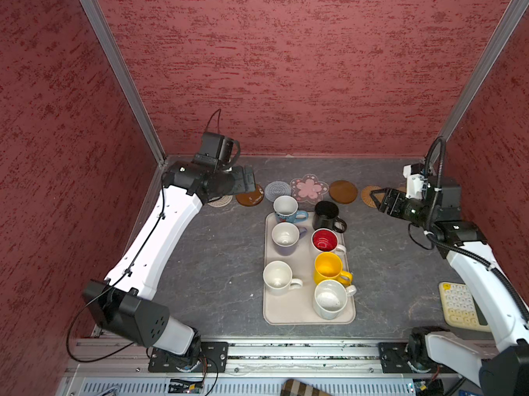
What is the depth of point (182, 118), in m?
1.121
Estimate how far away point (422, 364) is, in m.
0.696
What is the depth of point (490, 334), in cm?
80.2
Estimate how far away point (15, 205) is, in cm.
59.5
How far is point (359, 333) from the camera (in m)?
0.803
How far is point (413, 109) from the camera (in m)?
1.081
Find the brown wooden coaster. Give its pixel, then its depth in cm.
(343, 192), 111.5 cm
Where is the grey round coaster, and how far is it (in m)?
(274, 189), 1.116 m
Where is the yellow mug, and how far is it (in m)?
(327, 266), 0.897 m
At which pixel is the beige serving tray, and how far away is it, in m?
(308, 284), 0.882 m
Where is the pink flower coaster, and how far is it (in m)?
(308, 189), 1.127 m
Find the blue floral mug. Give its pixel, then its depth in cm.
(285, 206), 99.6 cm
